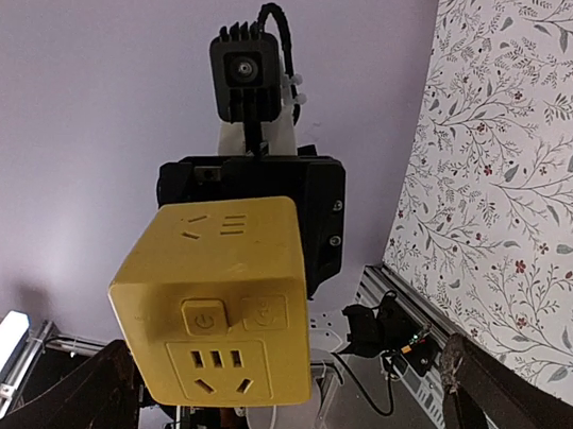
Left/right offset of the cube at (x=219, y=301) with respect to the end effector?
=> About 1.9 cm to the left.
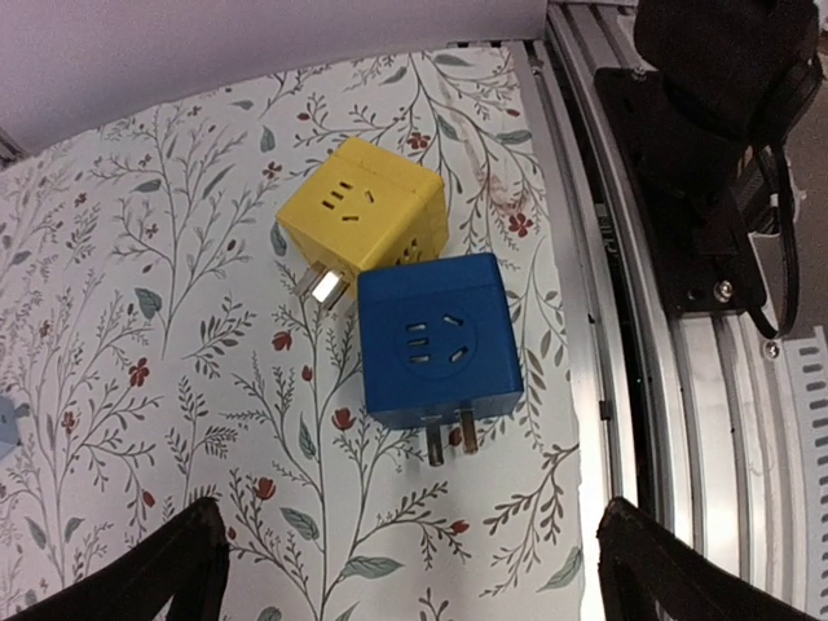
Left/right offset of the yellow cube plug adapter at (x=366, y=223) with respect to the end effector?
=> About 2.0 cm to the left.
